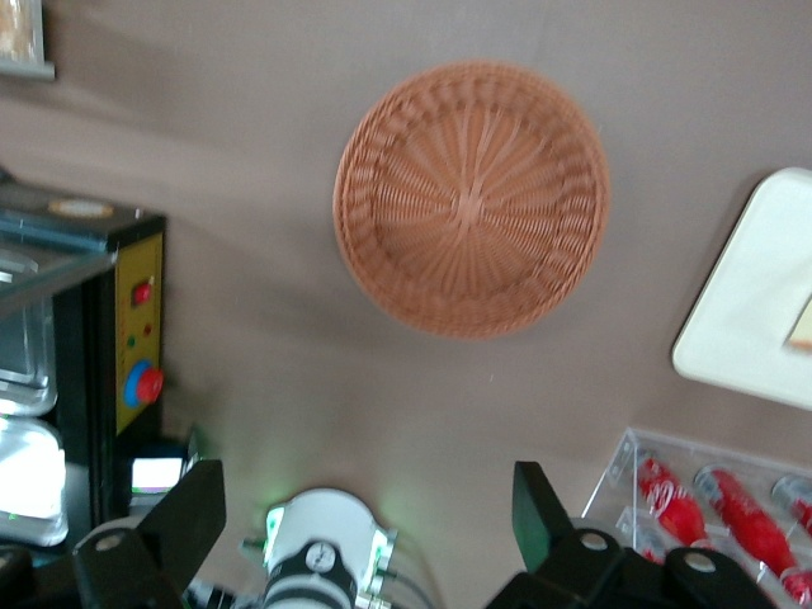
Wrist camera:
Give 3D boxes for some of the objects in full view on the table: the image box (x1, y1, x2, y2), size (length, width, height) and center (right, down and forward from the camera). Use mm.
- round wicker basket: [334, 61, 609, 339], [283, 282, 55], [70, -110, 553] mm

